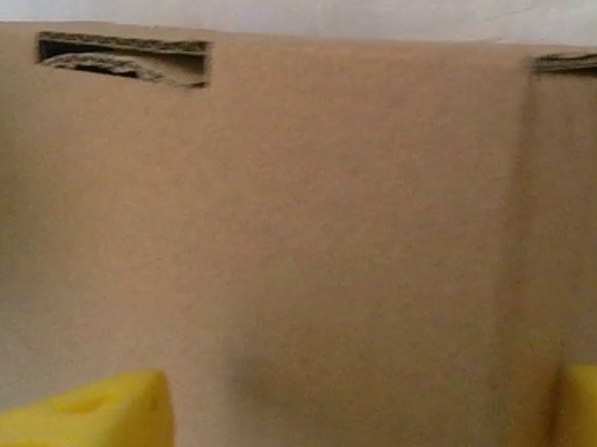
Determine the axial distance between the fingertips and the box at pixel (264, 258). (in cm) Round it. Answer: 1 cm
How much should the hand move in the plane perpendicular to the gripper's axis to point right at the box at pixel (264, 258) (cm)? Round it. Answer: 1 cm left, then 2 cm up
